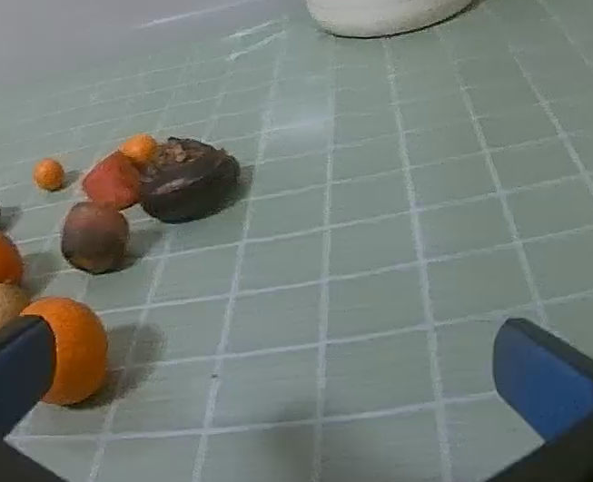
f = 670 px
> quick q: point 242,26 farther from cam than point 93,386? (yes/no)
Yes.
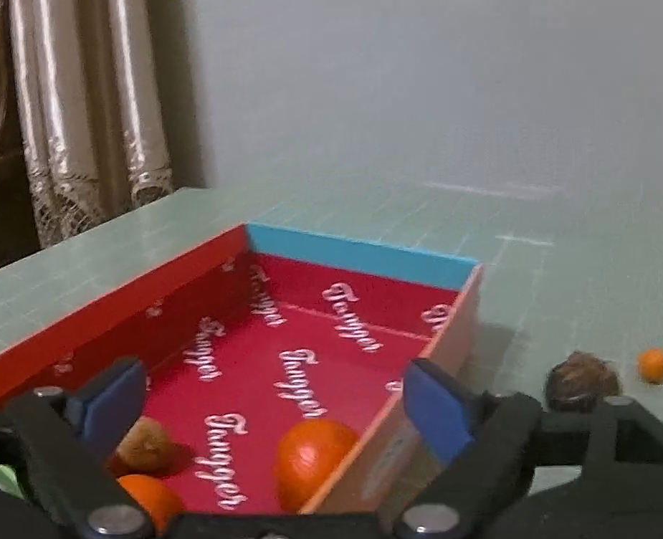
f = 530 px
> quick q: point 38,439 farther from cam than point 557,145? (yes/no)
No.
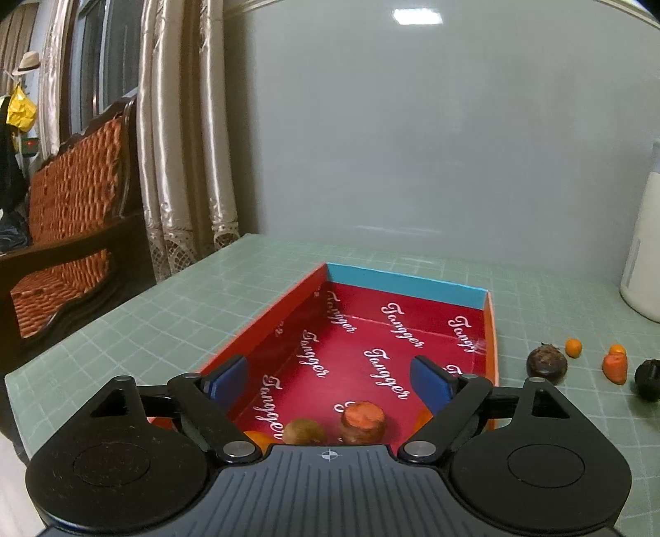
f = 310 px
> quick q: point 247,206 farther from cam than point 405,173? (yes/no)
Yes.
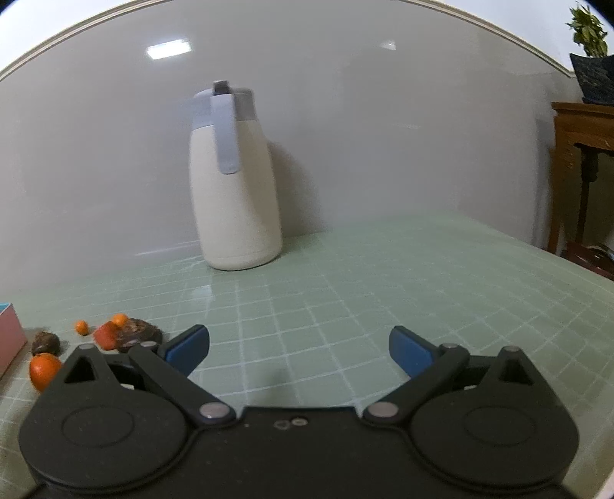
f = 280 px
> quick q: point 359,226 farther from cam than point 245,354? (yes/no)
Yes.
